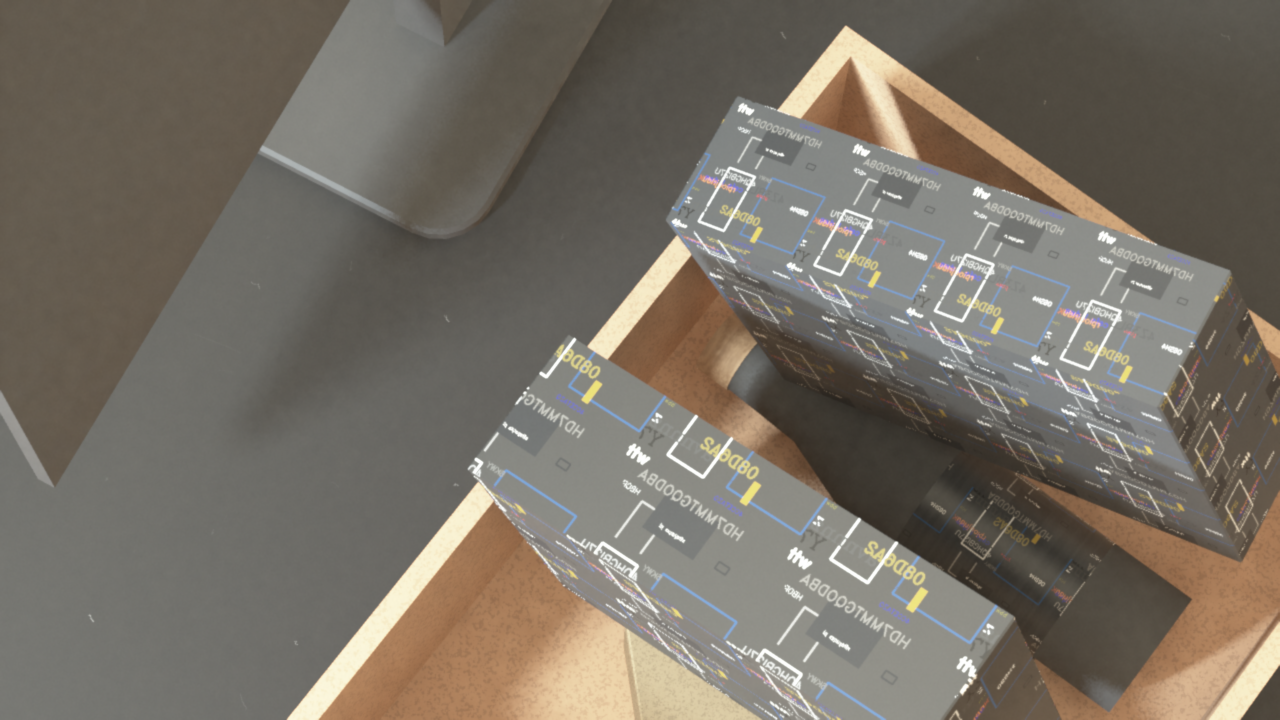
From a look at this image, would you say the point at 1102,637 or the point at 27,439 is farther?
the point at 1102,637

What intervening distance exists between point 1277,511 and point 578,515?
370 millimetres

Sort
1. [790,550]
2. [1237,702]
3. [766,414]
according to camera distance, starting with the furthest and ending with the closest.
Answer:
[766,414] > [1237,702] > [790,550]

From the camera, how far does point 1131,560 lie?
146.9cm

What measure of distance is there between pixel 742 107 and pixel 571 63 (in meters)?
0.21

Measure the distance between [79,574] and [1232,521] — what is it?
1.644 ft

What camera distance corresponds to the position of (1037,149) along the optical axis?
1577mm

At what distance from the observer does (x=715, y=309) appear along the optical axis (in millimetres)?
1549

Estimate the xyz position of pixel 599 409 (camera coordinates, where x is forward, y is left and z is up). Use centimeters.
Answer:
(133.0, 1.6, -1.9)

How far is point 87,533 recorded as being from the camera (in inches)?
59.71

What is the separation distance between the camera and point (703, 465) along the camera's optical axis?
51.59 inches

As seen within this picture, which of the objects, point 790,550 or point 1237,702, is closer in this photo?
point 790,550

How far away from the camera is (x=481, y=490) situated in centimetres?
140.1

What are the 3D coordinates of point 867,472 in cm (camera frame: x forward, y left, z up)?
(147.1, -9.6, -4.8)

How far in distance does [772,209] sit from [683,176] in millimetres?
221

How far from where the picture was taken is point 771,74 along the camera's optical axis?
1.58 metres

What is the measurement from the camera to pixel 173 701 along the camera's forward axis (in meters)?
1.50

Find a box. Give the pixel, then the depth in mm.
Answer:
(992,323), 1296 mm
